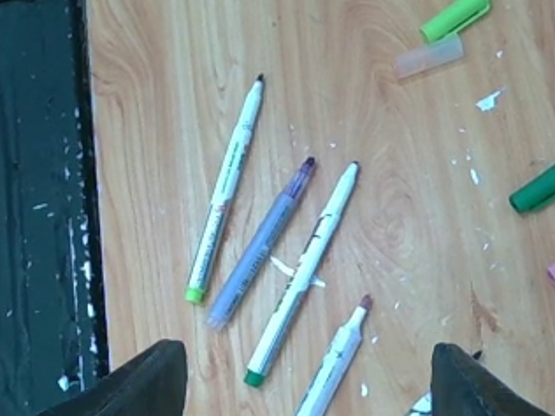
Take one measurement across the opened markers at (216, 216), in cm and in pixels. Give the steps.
Real span: about 13.2 cm
Endpoints: (191, 301), (259, 76)
Span in the image = sqrt((259 - 191)^2 + (301 - 76)^2) = 235 px
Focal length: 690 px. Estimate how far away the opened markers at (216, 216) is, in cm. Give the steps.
Depth = focal length * real span / span in the image = 690 * 13.2 / 235 = 38.8 cm
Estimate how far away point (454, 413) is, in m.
0.123
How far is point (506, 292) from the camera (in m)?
0.346
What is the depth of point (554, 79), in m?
0.362
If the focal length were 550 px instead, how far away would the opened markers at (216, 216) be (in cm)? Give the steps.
Depth = focal length * real span / span in the image = 550 * 13.2 / 235 = 30.9 cm
